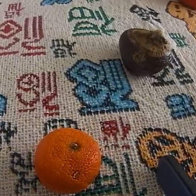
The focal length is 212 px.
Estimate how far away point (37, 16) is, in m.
0.202
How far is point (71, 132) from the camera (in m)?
0.101
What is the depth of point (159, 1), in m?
0.226
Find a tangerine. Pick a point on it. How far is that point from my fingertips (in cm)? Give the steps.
Where the fingertips would meet: at (70, 153), depth ≈ 13.1 cm
Tangerine: at (68, 161), depth ≈ 9.0 cm
Ahead = object depth - fingertip depth = 9.0 - 13.1 = -4.1 cm
Right of the fingertips ≈ -0.1 cm
Down from the fingertips ≈ -0.7 cm
Straight-line distance = √(ahead² + right² + down²) = √((-4.1)² + (-0.1)² + (-0.7)²) = 4.2 cm
